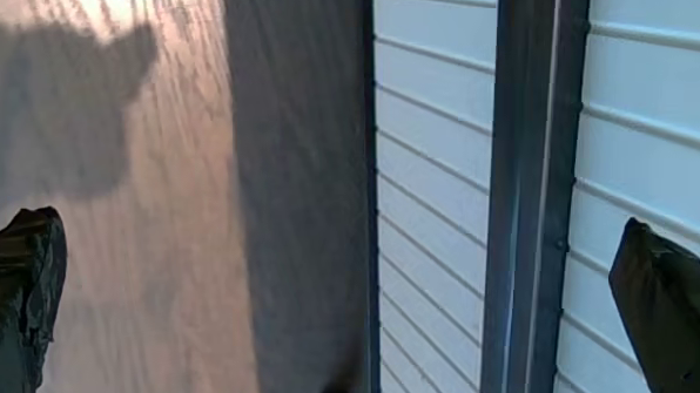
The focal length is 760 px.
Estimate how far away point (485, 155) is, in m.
0.266
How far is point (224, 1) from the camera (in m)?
0.438
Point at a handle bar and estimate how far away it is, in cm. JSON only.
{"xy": [527, 209], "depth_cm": 21.9}
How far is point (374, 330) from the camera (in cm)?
43.2
